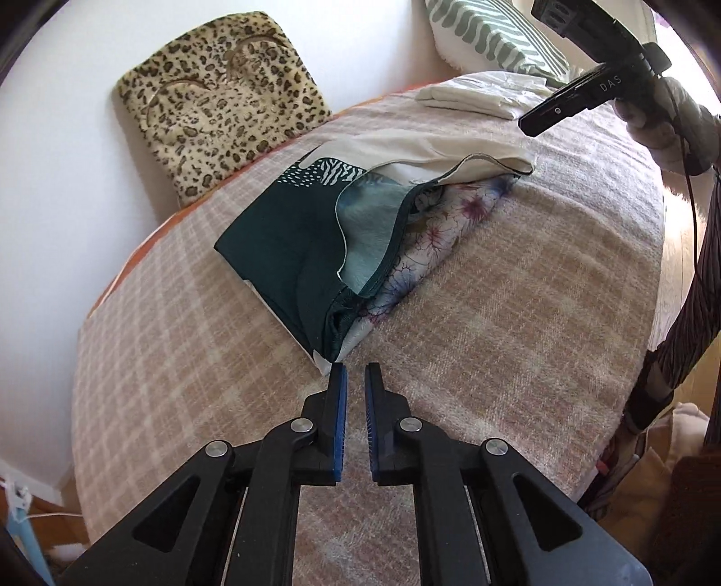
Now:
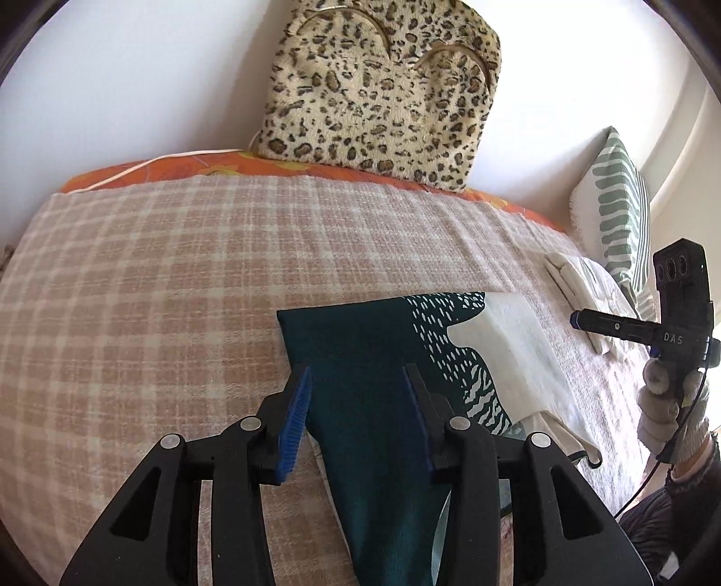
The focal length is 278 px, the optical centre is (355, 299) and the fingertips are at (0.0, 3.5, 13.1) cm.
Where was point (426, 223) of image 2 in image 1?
[302, 151]
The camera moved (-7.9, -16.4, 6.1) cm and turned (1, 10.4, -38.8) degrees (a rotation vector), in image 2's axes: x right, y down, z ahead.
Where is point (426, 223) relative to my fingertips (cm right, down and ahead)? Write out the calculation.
Match in image 1: (302, 151)
Lens distortion: too large to triangulate
Estimated depth ≈ 34.4 cm
Right of the camera ≈ 9.2 cm
Down from the camera ≈ -9.8 cm
Offset = (right, down, depth) − fingertips = (9.2, -9.8, 34.4) − (0.0, 3.5, 13.1) = (9.2, -13.3, 21.3) cm
Would closing now pinch that exact spot? no
